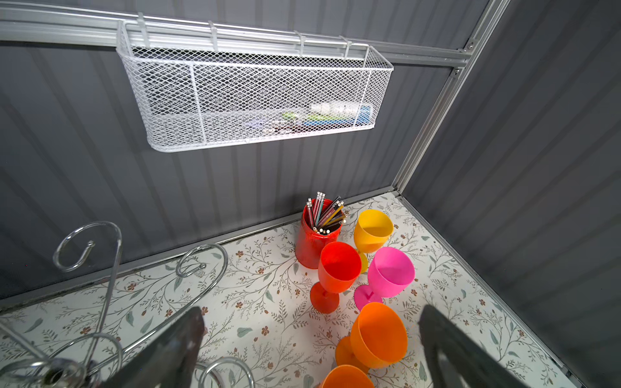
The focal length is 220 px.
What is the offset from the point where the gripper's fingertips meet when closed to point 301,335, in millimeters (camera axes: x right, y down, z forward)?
(-19, 242, 388)

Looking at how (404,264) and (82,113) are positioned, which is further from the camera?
(404,264)

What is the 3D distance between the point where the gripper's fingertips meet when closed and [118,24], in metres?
0.37

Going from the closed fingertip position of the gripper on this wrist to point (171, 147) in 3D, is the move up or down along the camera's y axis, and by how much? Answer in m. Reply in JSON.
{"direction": "up", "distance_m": 0.109}

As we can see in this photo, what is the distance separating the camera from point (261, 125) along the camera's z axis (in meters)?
0.35

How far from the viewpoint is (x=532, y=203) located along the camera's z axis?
563mm

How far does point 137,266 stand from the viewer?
0.53 meters

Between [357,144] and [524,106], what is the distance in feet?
1.35

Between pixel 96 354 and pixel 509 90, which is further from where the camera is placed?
pixel 509 90

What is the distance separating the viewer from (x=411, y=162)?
0.85m

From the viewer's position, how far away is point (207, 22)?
32.4 cm

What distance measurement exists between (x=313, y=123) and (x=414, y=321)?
0.51m

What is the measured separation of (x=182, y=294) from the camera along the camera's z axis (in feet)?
1.64

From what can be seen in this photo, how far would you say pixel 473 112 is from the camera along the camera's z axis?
64.1 centimetres

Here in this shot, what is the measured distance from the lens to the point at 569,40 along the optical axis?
46.0 cm

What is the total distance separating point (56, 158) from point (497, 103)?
959 mm

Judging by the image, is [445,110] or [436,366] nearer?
[436,366]

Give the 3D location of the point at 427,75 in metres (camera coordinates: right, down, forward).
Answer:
(0.327, -0.311, 0.612)

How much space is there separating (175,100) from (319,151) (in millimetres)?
394

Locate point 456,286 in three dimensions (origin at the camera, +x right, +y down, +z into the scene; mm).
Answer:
(420, 248, 626)

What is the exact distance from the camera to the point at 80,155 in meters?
0.36

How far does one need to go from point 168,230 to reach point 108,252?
0.13m

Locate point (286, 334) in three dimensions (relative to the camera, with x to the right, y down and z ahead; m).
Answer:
(-0.055, 0.288, 0.479)

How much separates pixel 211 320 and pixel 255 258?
16.2cm

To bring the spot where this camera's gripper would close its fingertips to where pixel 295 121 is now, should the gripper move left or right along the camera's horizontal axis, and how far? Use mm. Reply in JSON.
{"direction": "left", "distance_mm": 26}

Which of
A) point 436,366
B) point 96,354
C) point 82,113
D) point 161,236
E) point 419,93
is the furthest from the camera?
point 419,93

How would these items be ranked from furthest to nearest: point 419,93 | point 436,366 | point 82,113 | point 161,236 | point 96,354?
point 419,93
point 161,236
point 96,354
point 82,113
point 436,366
